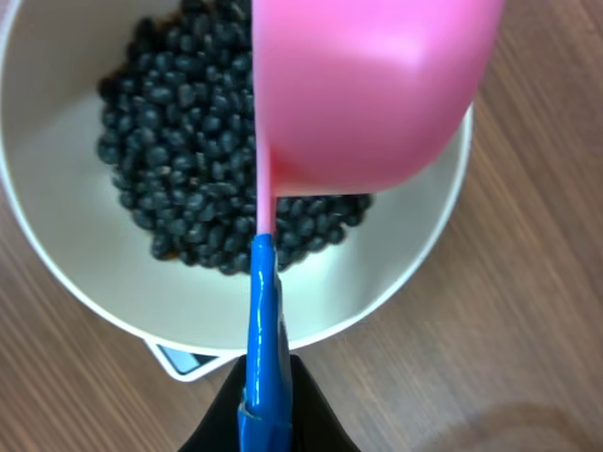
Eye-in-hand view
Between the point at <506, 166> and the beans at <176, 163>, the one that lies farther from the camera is the point at <506, 166>.
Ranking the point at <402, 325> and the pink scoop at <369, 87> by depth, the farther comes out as the point at <402, 325>.
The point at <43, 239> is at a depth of 0.150 meters.
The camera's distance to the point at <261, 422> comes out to 0.061 meters.
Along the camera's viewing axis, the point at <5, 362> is 0.273 meters out.
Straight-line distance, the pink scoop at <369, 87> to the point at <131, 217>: 0.152 meters.
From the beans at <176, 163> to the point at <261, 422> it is 0.139 meters.
